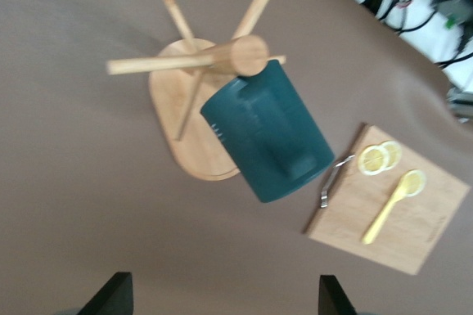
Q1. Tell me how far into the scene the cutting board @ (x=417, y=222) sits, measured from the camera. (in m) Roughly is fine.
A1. about 0.69 metres

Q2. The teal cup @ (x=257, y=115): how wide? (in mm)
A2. about 68 millimetres

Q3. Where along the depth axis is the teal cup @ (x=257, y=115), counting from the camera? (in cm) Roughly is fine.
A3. about 22 centimetres

